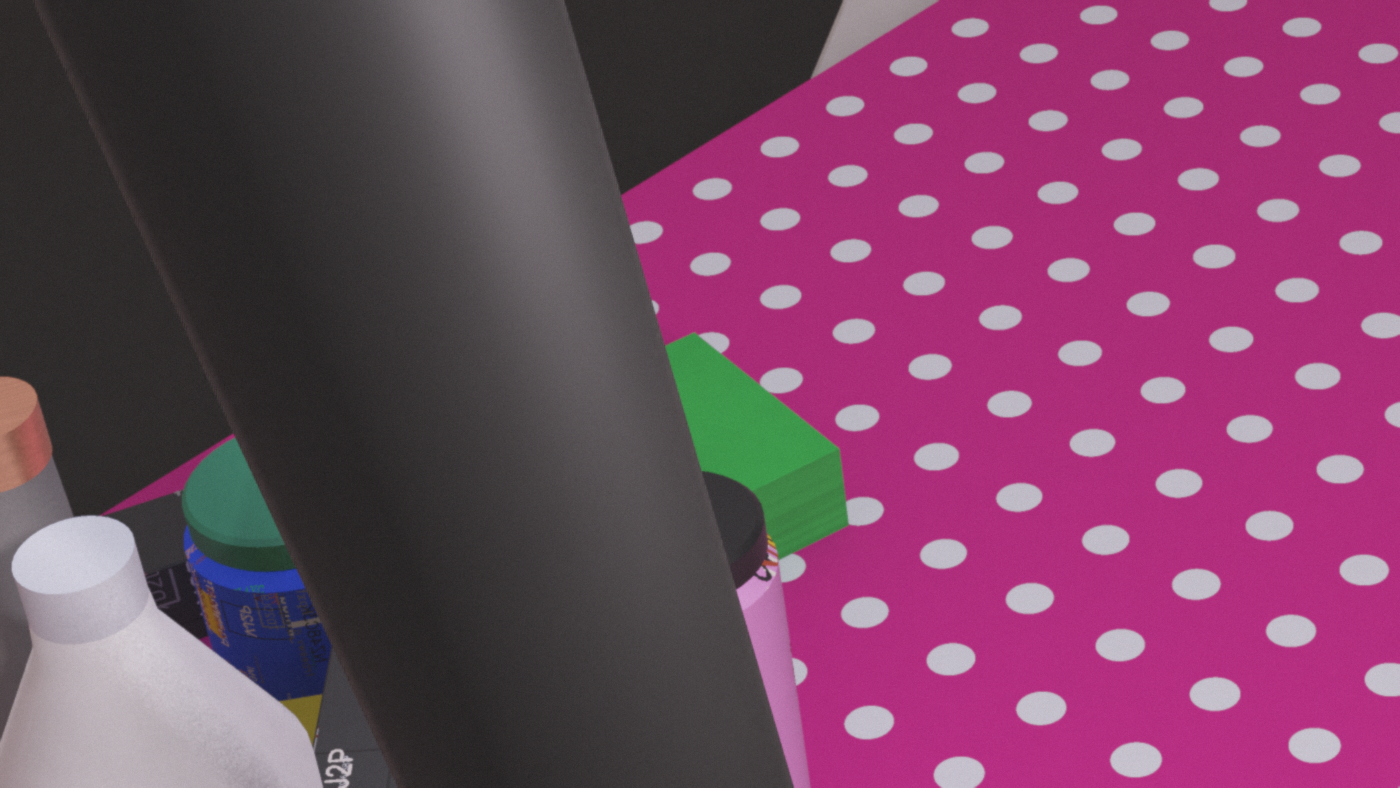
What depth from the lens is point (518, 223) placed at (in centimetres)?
46.4

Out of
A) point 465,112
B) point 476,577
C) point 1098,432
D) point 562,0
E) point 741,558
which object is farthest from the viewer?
point 1098,432

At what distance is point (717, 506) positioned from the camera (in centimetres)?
105.7

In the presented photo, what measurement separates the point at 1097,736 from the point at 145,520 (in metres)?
0.379

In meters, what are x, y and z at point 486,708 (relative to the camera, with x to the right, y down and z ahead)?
(-0.036, 0.053, 0.538)

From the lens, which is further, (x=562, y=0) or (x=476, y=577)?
(x=476, y=577)

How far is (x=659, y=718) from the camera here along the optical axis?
55.5 centimetres

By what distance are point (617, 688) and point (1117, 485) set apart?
28.99 inches

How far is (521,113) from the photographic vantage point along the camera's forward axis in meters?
0.453

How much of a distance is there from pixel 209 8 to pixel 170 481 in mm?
938

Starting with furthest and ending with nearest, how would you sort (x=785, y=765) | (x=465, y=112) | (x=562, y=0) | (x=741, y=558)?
(x=741, y=558)
(x=785, y=765)
(x=562, y=0)
(x=465, y=112)

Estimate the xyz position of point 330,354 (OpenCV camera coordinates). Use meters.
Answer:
(-0.054, -0.006, 0.469)

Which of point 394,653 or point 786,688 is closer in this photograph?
point 394,653

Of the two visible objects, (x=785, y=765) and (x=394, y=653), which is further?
(x=785, y=765)

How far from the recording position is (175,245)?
0.462m

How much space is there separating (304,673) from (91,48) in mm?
743

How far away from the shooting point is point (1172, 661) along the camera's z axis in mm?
1169

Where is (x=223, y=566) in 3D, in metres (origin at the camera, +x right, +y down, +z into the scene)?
(-0.169, 0.061, 1.144)

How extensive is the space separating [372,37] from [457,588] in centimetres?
11.7

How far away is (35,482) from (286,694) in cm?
31.9

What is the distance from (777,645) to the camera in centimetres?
106.6

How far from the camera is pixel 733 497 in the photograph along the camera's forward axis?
1060 mm

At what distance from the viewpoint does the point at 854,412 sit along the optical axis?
131.6cm
